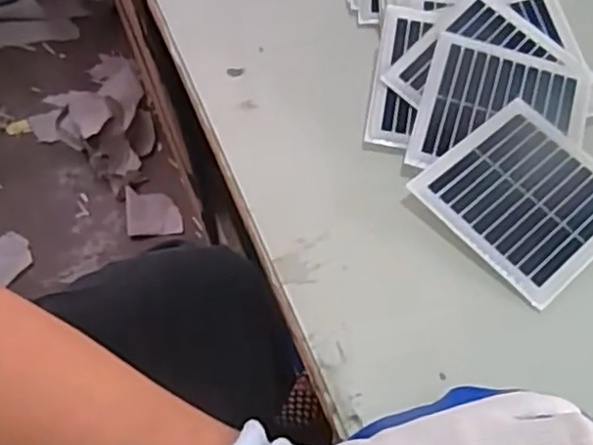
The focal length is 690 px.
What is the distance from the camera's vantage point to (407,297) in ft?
1.13

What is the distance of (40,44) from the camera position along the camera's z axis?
1.69 metres

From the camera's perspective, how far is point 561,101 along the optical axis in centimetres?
40.0

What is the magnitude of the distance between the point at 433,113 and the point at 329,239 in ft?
0.33

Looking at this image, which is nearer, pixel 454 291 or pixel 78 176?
pixel 454 291

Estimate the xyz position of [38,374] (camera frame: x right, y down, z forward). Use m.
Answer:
(-0.096, 0.057, 0.264)

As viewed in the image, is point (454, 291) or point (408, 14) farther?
point (408, 14)

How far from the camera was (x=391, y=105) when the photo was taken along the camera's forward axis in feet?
1.33

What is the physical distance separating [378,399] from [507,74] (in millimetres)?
216

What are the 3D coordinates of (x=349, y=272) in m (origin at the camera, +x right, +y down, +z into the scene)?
(0.028, 0.026, 0.351)

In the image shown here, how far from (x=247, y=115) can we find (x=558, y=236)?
0.639ft

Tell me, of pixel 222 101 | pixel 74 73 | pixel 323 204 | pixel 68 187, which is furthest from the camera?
pixel 74 73

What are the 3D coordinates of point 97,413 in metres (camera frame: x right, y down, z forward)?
(-0.073, 0.071, 0.259)

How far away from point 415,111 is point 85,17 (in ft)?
4.91

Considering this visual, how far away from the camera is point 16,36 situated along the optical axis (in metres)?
1.71

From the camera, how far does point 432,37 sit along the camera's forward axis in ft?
1.37

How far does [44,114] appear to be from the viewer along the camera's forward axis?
153.2 cm

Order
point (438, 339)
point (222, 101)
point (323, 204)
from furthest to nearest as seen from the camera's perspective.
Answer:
point (222, 101)
point (323, 204)
point (438, 339)

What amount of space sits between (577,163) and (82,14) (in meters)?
1.57

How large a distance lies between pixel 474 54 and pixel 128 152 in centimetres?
111.3

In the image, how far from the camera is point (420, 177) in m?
0.37

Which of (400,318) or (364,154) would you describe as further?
(364,154)

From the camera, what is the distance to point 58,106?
1.53m
